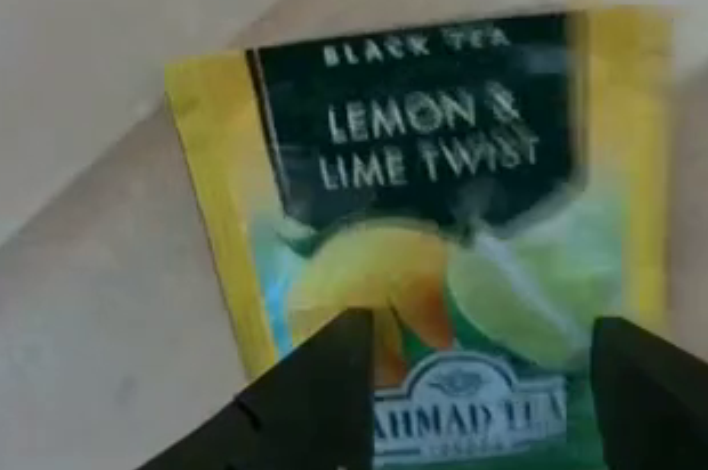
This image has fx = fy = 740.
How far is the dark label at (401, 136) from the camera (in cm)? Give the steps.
Actual size ≈ 4.2 cm
Edge pixels: (270, 153), (571, 115)
Apparent size = √((571 − 270)² + (153 − 115)²) = 303 px
Distance from the camera = focal length × actual size / apparent size = 740 × 4.2 / 303 = 10.3 cm
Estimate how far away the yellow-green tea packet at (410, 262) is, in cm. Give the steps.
Actual size ≈ 6.6 cm
Edge pixels: (225, 289), (665, 226)
Apparent size = √((665 − 225)² + (289 − 226)²) = 444 px
Distance from the camera = focal length × actual size / apparent size = 740 × 6.6 / 444 = 11.0 cm
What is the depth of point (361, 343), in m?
0.095
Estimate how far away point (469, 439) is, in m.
0.113
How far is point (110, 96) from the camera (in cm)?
9.9
